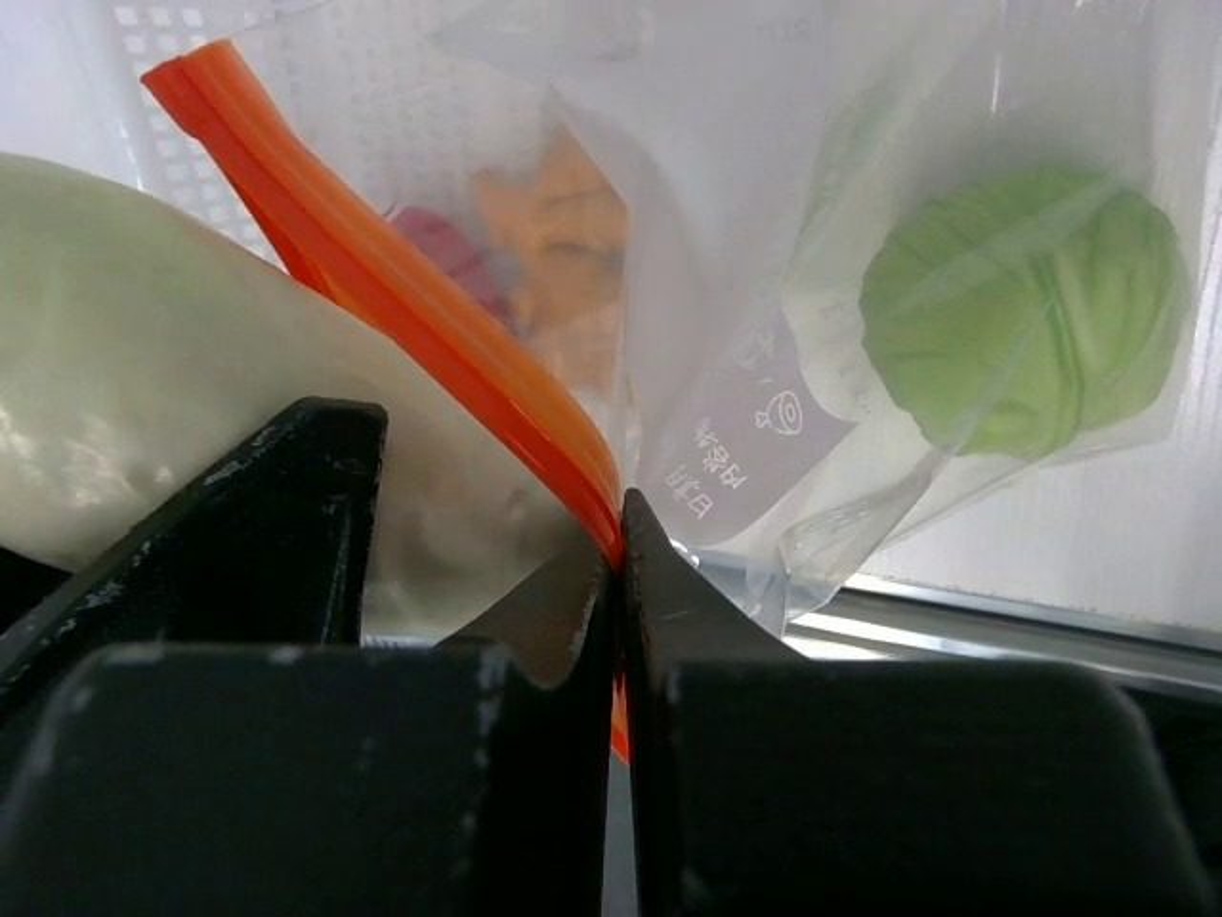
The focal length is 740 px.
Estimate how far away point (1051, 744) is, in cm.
3.4
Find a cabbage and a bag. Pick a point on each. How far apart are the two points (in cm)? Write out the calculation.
Cabbage: at (1022, 306), depth ≈ 29.3 cm
Bag: at (745, 172), depth ≈ 32.0 cm
Difference in the image plane ≈ 12.2 cm
Depth difference = 32.0 - 29.3 = 2.7 cm
Distance = sqrt(difference in the image plane^2 + depth difference^2) = sqrt(12.2^2 + 2.7^2) = 12.5 cm
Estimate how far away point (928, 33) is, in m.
0.287
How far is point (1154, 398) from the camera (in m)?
0.300
